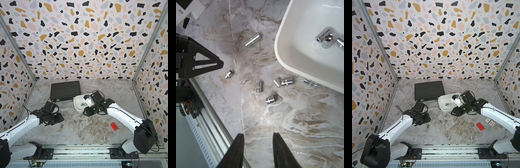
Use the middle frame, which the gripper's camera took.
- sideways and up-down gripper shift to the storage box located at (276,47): 3.1 cm to the right; 6.4 cm up.
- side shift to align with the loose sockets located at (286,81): 6.1 cm to the right.
